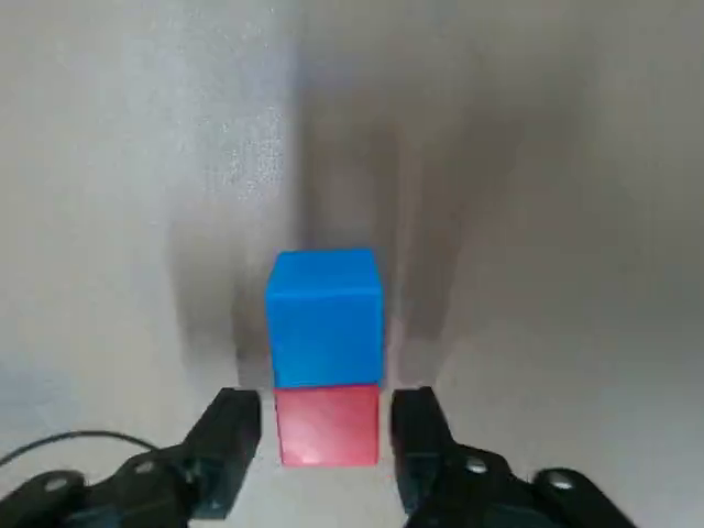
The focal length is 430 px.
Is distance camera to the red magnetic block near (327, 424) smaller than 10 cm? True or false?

false

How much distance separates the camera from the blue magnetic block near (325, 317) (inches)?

About 5 in.

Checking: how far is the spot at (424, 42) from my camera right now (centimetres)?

Its depth is about 13 cm.

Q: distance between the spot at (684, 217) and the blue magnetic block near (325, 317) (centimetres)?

About 14 cm, straight-line.

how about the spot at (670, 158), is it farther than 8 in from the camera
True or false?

false

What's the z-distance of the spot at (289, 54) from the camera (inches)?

Looks like 5 in.

